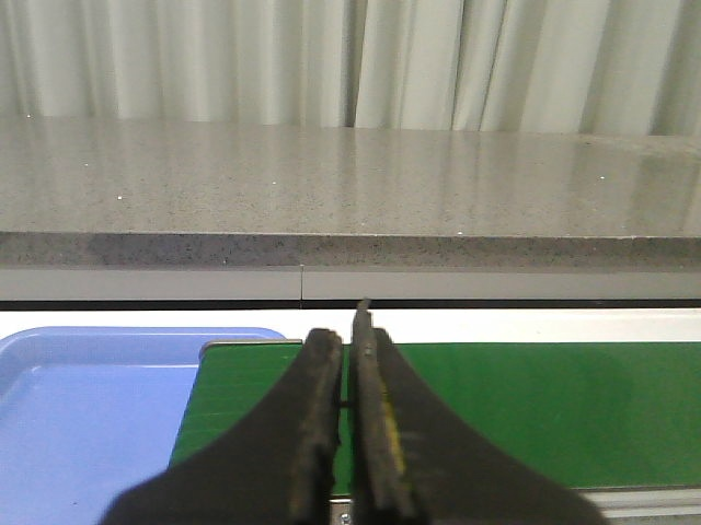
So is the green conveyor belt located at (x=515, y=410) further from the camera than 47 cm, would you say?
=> No
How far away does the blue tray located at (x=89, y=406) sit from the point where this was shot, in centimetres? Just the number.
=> 45.2
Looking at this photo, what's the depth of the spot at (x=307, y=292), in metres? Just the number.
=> 0.616
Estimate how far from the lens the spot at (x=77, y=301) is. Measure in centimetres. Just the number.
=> 59.8
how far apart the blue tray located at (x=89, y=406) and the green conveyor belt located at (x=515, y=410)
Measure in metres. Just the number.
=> 0.342
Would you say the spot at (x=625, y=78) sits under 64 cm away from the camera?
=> No
